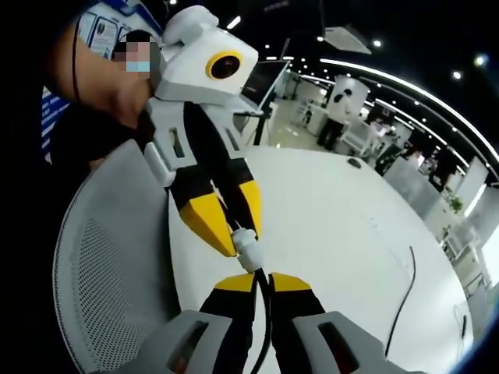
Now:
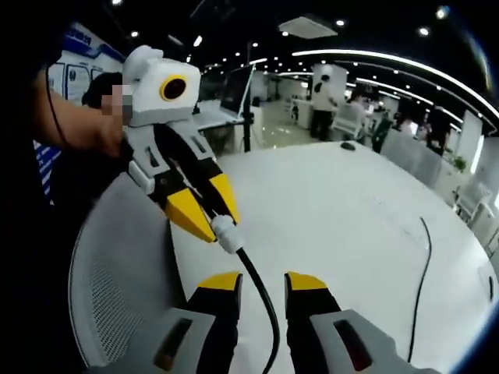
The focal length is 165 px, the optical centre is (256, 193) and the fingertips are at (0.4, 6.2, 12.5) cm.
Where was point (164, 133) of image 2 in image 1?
[195, 116]
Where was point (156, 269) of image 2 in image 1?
[147, 254]
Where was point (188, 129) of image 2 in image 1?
[223, 118]
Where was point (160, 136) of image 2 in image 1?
[190, 119]
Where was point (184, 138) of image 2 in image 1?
[217, 128]
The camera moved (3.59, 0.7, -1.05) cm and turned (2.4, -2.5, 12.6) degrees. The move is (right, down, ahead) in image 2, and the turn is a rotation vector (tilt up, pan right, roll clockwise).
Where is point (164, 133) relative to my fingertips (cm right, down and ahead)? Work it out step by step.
Same point in image 1: (195, 116)
Lens distortion: too large to triangulate
Estimated depth ≈ 14.1 cm
Right of the camera ≈ -9.4 cm
Down from the camera ≈ -6.1 cm
Offset = (right, down, depth) - fingertips = (-9.4, -6.1, 14.1) - (0.4, 6.2, 12.5) = (-9.8, -12.3, 1.6) cm
Between the fingers? no
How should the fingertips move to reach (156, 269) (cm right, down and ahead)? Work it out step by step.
Same point in image 1: (147, 254)
Lens distortion: too large to triangulate
Estimated depth ≈ 24.5 cm
Right of the camera ≈ -19.0 cm
Down from the camera ≈ 14.3 cm
Offset = (right, down, depth) - fingertips = (-19.0, 14.3, 24.5) - (0.4, 6.2, 12.5) = (-19.4, 8.1, 12.0) cm
Between the fingers? no
